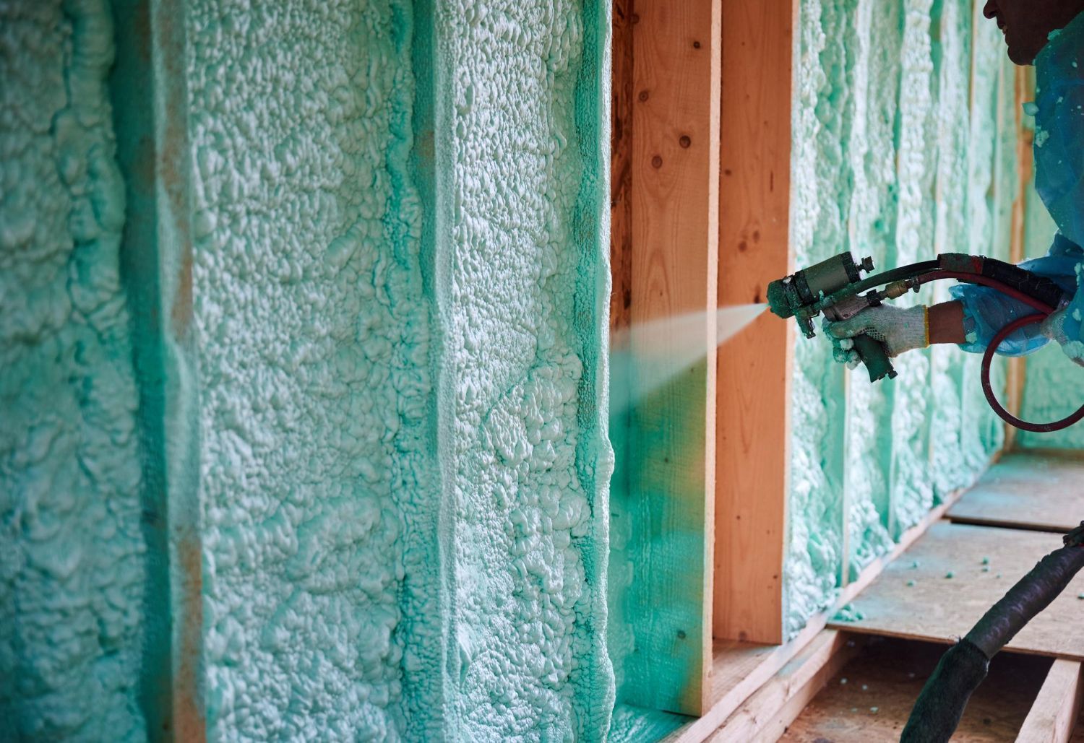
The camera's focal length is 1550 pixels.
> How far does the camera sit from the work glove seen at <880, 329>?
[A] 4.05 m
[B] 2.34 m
[B] 2.34 m
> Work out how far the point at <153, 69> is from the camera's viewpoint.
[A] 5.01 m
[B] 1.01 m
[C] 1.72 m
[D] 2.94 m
[C] 1.72 m
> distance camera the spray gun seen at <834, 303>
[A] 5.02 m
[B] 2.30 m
[B] 2.30 m
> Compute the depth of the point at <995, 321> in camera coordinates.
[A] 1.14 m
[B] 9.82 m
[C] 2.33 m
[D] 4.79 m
[C] 2.33 m
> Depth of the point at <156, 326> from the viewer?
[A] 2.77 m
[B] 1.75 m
[B] 1.75 m
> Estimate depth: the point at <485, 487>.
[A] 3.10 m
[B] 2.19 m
[B] 2.19 m
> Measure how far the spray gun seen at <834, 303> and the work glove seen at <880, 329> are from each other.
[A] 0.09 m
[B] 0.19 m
[A] 0.09 m
